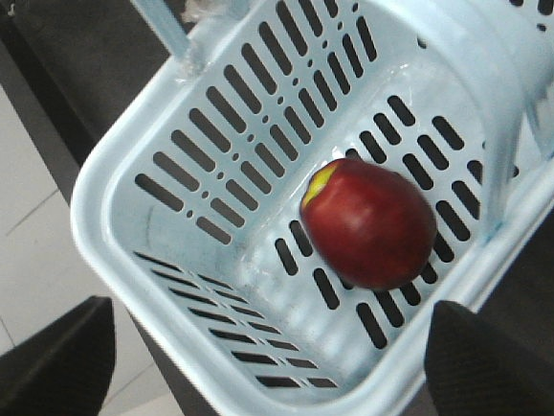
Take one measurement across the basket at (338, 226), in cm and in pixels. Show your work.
Physical span ≈ 21.0 cm
Edges: (73, 226), (536, 226)
Span in the image = 536 - 73 = 463 px
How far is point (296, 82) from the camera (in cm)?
32.5
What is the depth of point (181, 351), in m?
0.20
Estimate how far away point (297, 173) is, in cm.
36.2
